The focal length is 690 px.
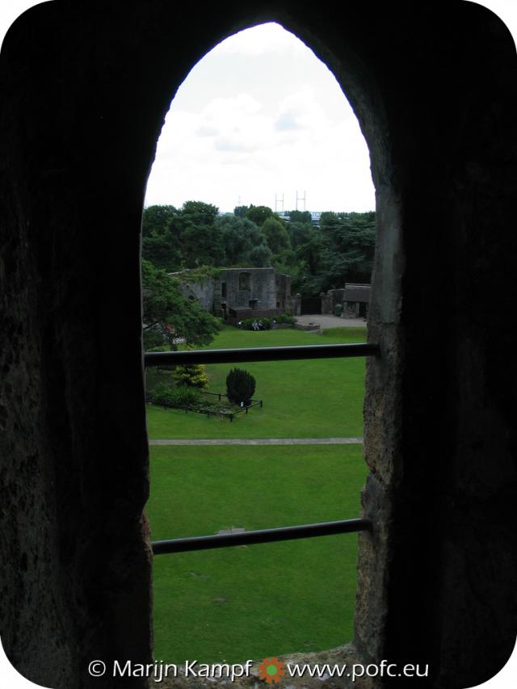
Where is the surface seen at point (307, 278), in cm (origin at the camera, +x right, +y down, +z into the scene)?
(183, -248, 2564)

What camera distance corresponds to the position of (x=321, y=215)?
2680cm

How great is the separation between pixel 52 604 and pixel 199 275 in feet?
53.5

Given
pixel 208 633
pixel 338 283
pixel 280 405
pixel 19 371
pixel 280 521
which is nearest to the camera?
pixel 19 371

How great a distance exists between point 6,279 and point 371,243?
21035 millimetres

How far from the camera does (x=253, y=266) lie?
80.9 ft

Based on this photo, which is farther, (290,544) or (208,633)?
(290,544)

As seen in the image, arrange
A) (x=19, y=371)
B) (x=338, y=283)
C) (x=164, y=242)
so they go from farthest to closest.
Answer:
1. (x=338, y=283)
2. (x=164, y=242)
3. (x=19, y=371)

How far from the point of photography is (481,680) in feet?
5.61

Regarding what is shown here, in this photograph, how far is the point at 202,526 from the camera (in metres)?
7.86

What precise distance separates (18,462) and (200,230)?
20325 mm

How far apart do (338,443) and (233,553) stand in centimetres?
424

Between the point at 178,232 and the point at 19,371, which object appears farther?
the point at 178,232

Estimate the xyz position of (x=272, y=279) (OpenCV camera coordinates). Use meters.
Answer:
(0.49, -2.26, 23.94)

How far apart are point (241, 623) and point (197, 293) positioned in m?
17.3

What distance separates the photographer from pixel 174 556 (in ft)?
22.8

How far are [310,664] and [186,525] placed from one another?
6.30 meters

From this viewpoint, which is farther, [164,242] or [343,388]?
[164,242]

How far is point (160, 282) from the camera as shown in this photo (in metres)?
14.6

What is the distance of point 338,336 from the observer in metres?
20.7

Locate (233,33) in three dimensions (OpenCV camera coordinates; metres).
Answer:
(-0.05, -0.66, 1.45)

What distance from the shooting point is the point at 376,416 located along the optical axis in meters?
1.72

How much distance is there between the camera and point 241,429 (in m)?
12.6
